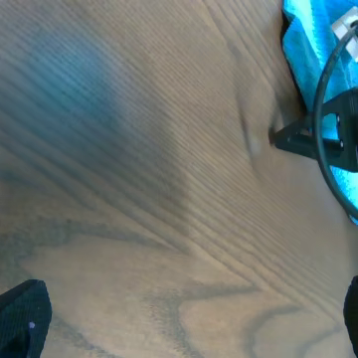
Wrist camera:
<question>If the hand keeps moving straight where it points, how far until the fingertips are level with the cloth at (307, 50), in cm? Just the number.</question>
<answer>29.2</answer>
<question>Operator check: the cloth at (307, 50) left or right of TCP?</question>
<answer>right</answer>
